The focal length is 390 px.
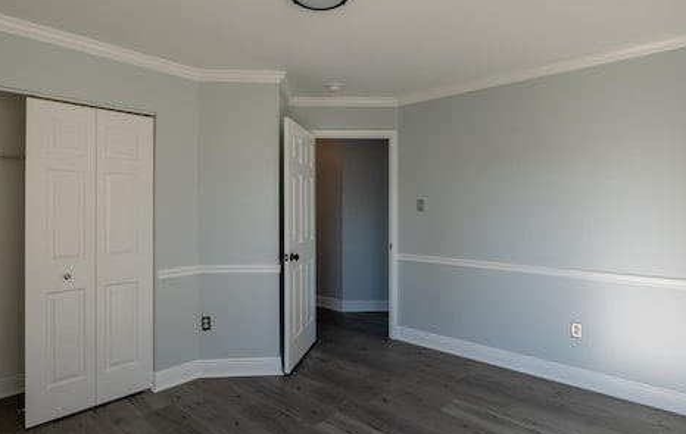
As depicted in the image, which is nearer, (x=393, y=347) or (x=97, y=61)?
(x=97, y=61)

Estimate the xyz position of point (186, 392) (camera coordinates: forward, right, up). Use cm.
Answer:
(291, -117, -131)

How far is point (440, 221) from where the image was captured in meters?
3.72

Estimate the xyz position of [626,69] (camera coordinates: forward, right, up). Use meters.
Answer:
(2.75, 2.00, 1.04)

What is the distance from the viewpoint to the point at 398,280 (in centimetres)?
402

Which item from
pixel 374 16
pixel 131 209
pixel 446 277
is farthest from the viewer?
pixel 446 277

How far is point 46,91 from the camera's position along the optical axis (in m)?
2.46

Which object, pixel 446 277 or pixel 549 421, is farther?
pixel 446 277

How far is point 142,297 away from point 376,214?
3139 mm

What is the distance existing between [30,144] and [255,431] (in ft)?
7.38

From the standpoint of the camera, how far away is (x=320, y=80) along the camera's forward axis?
11.1ft

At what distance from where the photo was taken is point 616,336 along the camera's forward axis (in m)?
2.81

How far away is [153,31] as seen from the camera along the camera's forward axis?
2496 millimetres

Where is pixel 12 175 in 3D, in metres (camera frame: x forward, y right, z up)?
(2.88, -2.42, 0.30)

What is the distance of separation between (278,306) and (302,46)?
2.03 m

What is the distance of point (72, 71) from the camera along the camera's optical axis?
2.57m

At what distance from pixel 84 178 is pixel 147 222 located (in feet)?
1.64

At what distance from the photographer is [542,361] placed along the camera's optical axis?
10.3 feet

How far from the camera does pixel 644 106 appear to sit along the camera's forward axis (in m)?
2.69

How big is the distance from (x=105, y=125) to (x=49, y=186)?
1.76ft

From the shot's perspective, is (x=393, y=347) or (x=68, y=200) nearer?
(x=68, y=200)

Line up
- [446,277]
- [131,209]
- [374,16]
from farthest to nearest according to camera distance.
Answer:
[446,277] → [131,209] → [374,16]

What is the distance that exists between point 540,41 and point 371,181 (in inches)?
115
